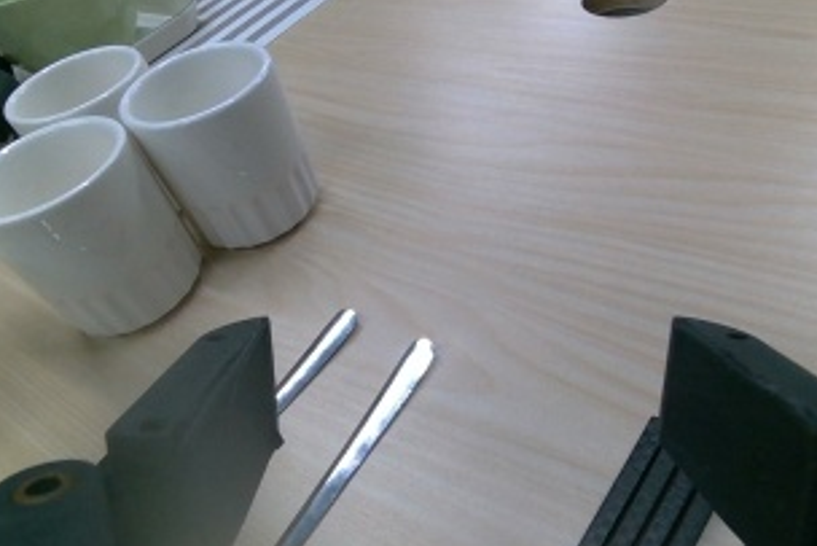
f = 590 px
(1) Measured side to side, is the white cup at pixel <65, 205> larger than 0.2 m? (Y/N)
Solution: N
(2) Length of the white cup at pixel <65, 205> in m?
Solution: 0.087 m
